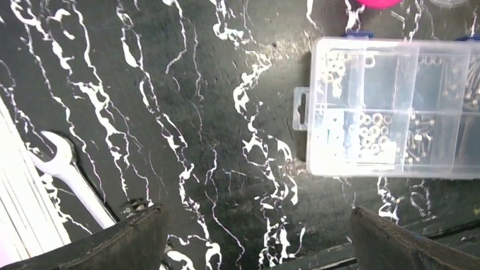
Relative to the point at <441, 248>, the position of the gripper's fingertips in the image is higher.
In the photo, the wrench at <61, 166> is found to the left of the gripper.
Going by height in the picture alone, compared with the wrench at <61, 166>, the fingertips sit lower.
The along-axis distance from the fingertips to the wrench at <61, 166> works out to 15.5 cm.
